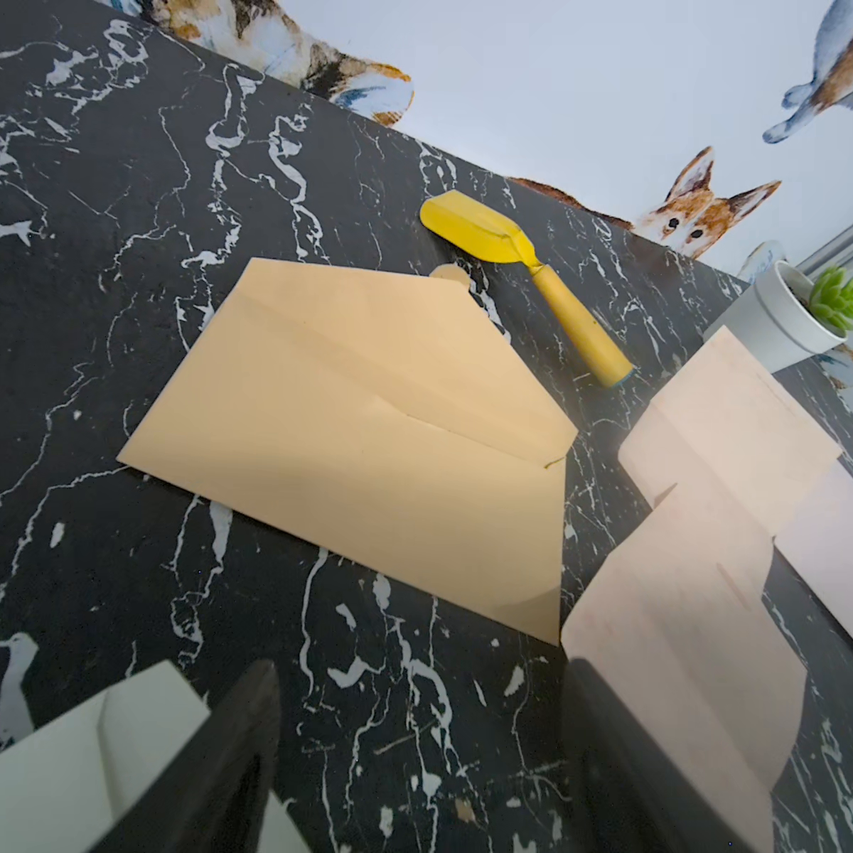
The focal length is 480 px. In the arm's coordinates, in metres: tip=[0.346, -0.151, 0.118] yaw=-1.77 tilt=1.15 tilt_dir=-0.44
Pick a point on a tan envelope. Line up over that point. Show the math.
Tan envelope: at (362, 442)
Where the gripper would land: (283, 729)
Offset right in the image: about 0.019 m
Offset up in the image: about 0.118 m
Image right, in the arm's axes = (cos(yaw), sin(yaw)) = (cos(-1.77), sin(-1.77)) = (-0.198, -0.980)
Image up, in the arm's axes = (-sin(yaw), cos(yaw)) = (0.980, -0.198)
Move = offset right * image right + offset up * image up = 0.019 * (-0.198, -0.980) + 0.118 * (0.980, -0.198) = (0.112, -0.042) m
Target = tip + move = (0.346, -0.151) + (0.112, -0.042) = (0.458, -0.193) m
Distance to move = sqrt(0.112^2 + (-0.042)^2) = 0.120 m
Lined up already (within 0.02 m)? 0.120 >= 0.02, so no
